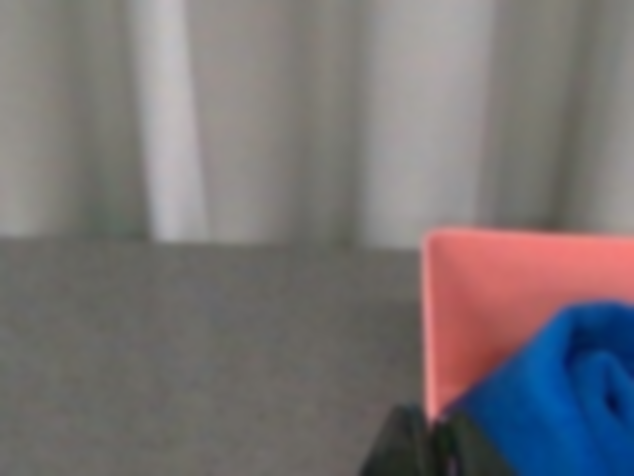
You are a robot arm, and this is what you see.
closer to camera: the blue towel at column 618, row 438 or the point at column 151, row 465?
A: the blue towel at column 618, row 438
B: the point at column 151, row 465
A: the blue towel at column 618, row 438

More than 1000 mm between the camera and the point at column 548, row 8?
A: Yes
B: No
B: No

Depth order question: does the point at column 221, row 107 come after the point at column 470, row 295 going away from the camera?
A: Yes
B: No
A: Yes

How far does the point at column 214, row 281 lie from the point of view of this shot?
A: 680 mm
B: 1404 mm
A: 680 mm

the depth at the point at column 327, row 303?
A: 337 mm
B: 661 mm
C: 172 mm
B: 661 mm

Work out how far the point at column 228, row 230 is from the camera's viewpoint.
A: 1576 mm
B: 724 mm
B: 724 mm

